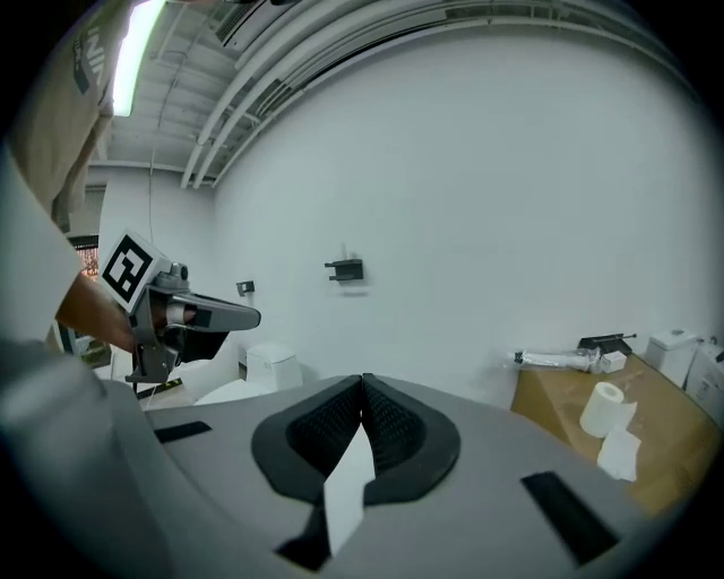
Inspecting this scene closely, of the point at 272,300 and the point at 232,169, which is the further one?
the point at 232,169

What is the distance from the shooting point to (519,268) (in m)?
0.533

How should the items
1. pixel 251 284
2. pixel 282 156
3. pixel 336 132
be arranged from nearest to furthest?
pixel 336 132 < pixel 282 156 < pixel 251 284

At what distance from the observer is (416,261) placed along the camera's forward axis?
0.732m

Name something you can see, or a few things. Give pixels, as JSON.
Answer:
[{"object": "black bracket", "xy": [346, 268]}]

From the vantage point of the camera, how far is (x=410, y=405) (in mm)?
70

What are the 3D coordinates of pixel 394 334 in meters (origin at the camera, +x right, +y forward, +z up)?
(0.151, 0.829, -0.215)

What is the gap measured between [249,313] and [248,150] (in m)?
2.198

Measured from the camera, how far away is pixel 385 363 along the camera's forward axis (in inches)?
34.40

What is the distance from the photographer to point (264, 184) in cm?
120.0

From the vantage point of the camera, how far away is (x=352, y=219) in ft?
2.803

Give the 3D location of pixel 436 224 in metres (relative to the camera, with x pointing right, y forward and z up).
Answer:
(0.306, 0.669, 0.283)

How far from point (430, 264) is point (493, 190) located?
410 mm

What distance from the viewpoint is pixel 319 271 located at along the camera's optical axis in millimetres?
1007

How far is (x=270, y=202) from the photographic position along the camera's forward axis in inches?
46.12

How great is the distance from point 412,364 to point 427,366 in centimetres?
7.4

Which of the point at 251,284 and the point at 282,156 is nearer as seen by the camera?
the point at 282,156

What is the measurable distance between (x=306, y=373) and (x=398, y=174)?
1428 millimetres
